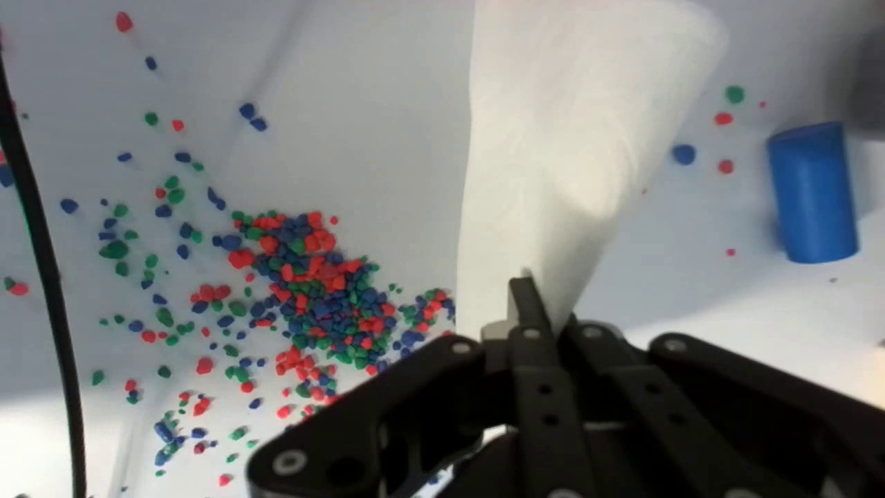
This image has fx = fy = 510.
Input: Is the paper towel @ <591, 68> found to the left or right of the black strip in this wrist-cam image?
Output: right
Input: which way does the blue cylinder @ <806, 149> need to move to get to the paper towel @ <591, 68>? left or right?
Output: left
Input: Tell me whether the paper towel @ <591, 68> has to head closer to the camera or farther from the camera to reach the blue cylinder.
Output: farther
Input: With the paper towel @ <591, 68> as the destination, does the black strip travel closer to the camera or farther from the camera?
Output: closer
